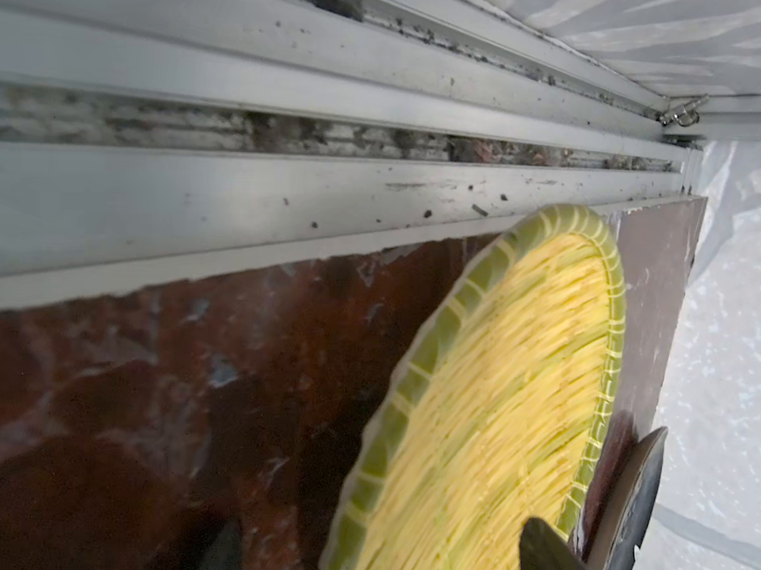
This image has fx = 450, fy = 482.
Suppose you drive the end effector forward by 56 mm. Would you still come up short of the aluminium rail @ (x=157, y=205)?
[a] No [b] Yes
[a] No
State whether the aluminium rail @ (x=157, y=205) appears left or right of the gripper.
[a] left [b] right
[a] left
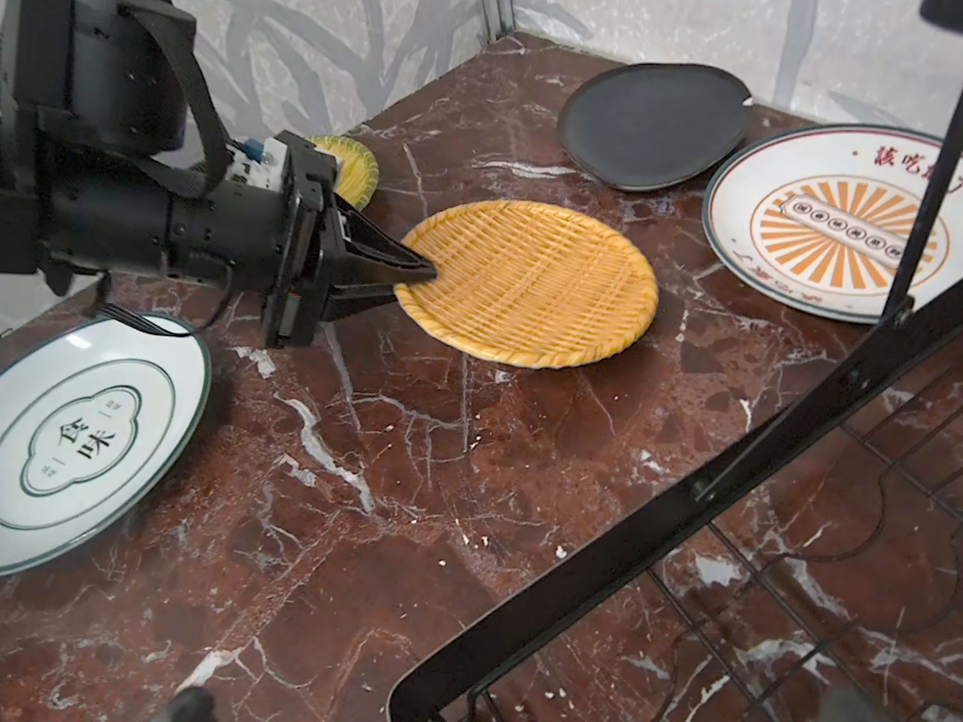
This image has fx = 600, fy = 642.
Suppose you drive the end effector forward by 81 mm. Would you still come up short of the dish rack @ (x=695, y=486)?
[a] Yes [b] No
[a] Yes
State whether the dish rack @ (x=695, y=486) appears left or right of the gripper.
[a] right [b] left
[a] right
